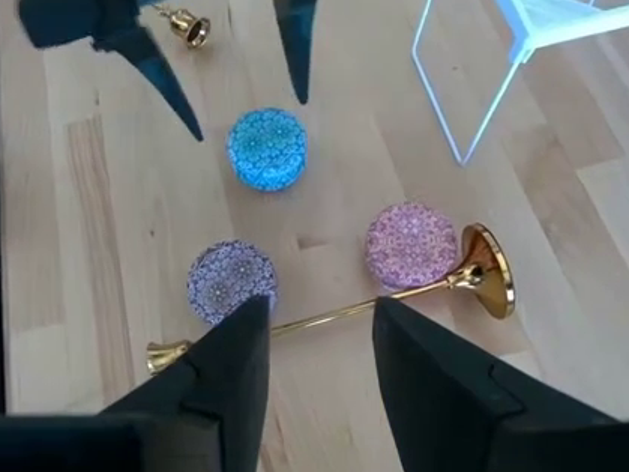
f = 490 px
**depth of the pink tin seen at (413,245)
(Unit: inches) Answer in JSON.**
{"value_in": 13.6}

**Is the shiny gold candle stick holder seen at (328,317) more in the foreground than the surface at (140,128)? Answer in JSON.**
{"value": true}

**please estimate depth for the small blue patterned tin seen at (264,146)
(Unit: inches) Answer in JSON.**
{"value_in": 14.7}

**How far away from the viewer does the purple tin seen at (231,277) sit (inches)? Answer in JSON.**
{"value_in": 13.2}

